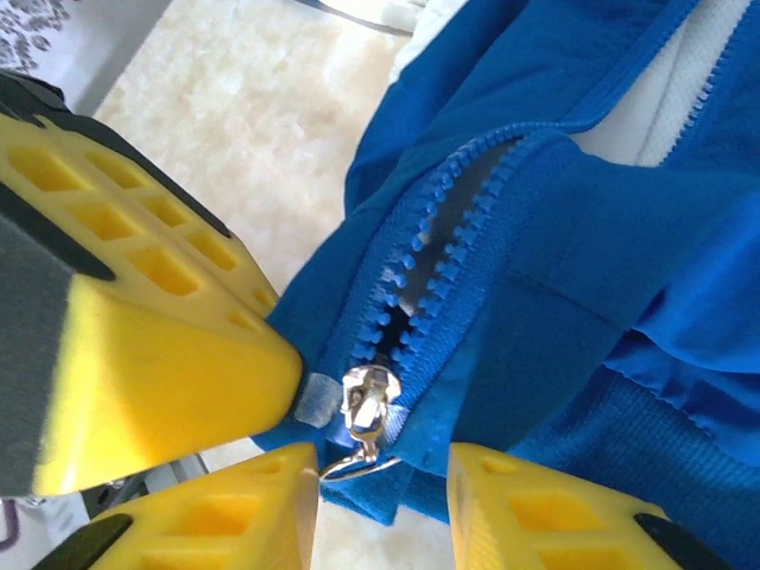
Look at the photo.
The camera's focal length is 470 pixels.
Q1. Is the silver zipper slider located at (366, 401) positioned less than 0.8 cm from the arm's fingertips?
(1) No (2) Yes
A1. (1)

